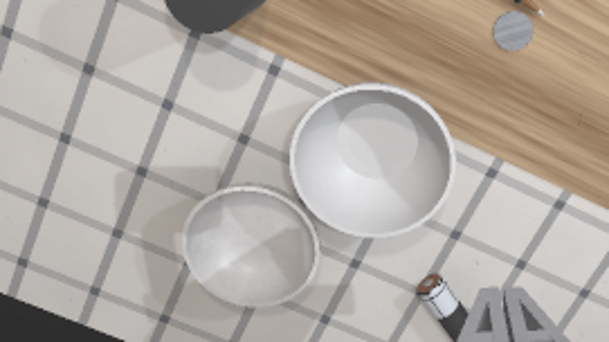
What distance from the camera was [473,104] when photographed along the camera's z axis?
41.3cm

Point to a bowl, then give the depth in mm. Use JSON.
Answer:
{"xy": [371, 160], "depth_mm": 438}

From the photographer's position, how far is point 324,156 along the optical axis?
434 mm

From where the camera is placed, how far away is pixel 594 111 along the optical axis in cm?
39.9

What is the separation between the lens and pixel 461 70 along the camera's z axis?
15.96 inches

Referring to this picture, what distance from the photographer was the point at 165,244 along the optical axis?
0.50m

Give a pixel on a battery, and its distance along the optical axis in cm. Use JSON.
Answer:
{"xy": [443, 304], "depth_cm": 45.6}

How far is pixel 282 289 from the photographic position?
0.47 metres

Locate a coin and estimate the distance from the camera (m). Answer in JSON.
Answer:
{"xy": [513, 30], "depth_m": 0.387}
